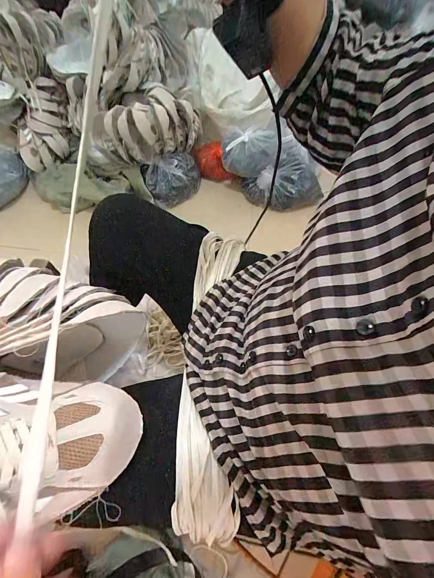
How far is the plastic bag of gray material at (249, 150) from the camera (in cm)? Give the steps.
Edge pixels: (221, 147), (277, 147)
Real size ≈ 21.2 cm
Size in the image = 277 - 221 = 56 px
Focal length ≈ 280 px
Distance from the camera = focal length × real size / size in the image = 280 × 21.2 / 56 = 106.0 cm
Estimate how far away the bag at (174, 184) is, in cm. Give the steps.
Edge pixels: (146, 188), (197, 164)
Real size ≈ 21.8 cm
Size in the image = √((197 - 146)² + (188 - 164)²) = 56 px
Distance from the camera = focal length × real size / size in the image = 280 × 21.8 / 56 = 109.0 cm
